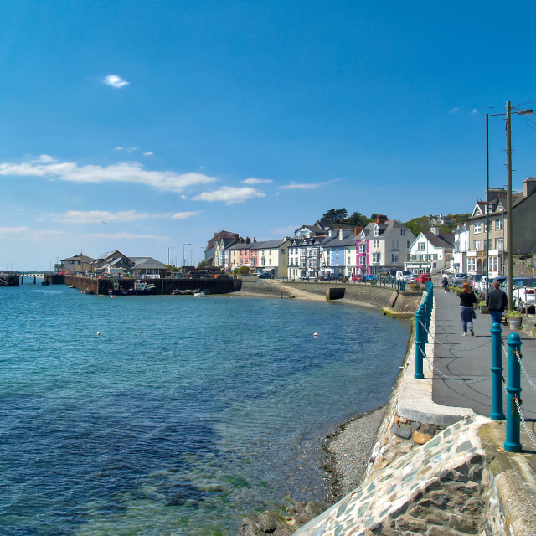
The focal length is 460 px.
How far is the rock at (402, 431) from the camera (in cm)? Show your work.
Opposite edges: (392, 431), (412, 431)
True size ≈ 31.0 cm
Size in the image = 412 − 392 = 20 px
Depth = focal length × true size / size in the image = 460 × 31.0 / 20 = 713.0 cm
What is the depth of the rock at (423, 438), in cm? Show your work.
Opposite edges: (412, 434), (430, 439)
True size ≈ 26.8 cm
Size in the image = √((430 − 412)² + (439 − 434)²) = 19 px
Depth = focal length × true size / size in the image = 460 × 26.8 / 19 = 648.8 cm
